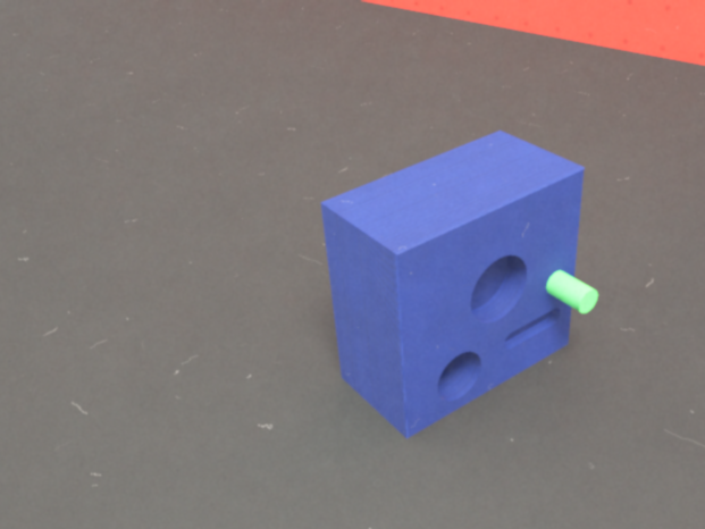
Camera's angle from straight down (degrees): 56°
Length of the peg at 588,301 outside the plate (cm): 1.7 cm
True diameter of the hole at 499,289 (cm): 2.9 cm
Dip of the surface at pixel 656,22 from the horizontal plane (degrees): 90°
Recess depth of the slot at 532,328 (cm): 0.5 cm
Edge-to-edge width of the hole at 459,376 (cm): 2.2 cm
